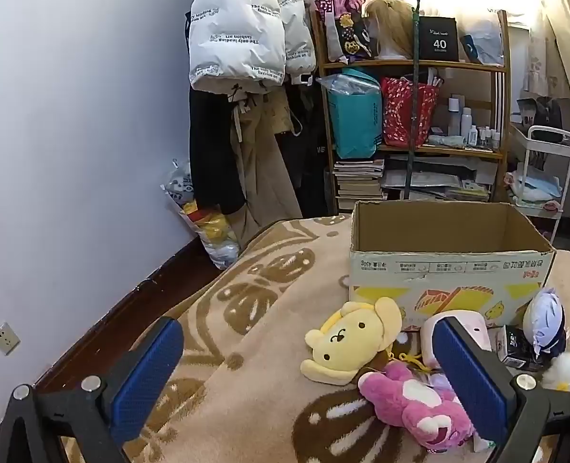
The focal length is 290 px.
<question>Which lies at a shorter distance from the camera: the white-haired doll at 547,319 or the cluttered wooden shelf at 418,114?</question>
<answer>white-haired doll</answer>
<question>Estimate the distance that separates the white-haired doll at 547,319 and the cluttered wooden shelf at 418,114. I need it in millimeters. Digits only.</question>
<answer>865</answer>
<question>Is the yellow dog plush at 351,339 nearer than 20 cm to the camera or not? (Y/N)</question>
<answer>N</answer>
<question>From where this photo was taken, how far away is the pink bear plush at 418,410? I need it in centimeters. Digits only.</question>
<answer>19.7</answer>
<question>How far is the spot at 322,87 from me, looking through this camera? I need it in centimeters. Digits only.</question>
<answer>97.1</answer>
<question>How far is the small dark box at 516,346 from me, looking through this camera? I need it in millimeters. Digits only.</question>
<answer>234</answer>
